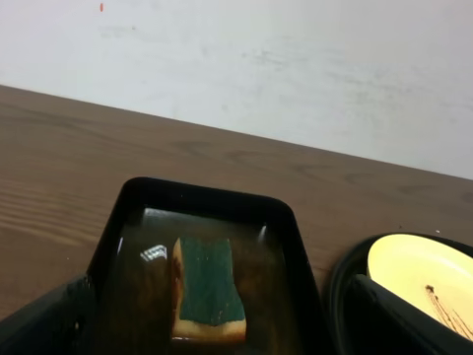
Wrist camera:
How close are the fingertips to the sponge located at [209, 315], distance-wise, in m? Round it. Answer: 0.16
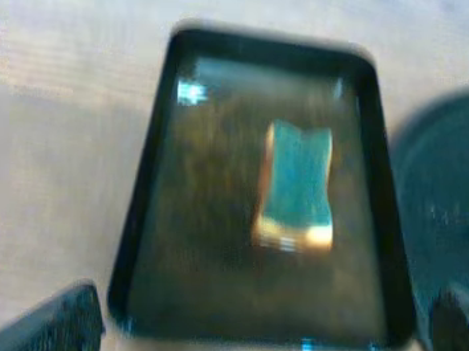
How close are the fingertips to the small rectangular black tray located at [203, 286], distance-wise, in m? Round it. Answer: 0.20
